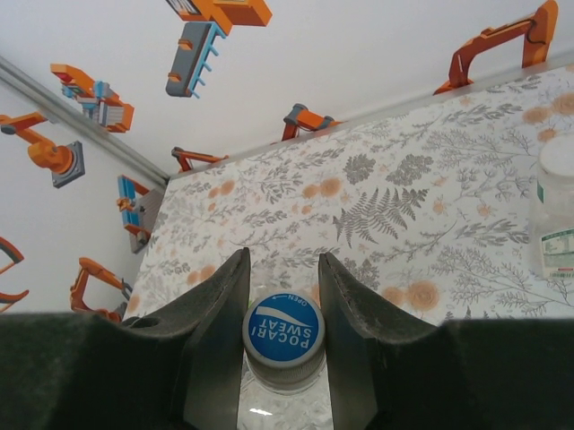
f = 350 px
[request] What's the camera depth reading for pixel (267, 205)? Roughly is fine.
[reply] The depth is 69 centimetres.
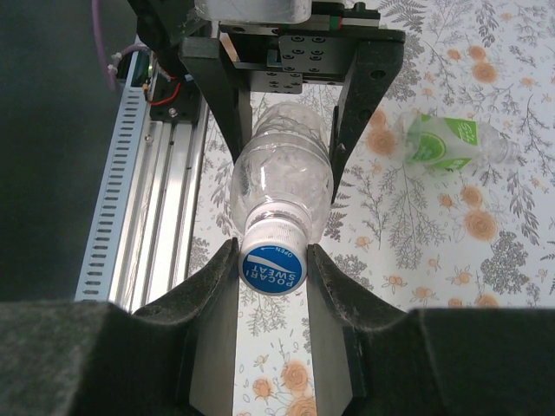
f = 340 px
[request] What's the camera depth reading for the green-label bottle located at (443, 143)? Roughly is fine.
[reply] The depth is 43 centimetres.
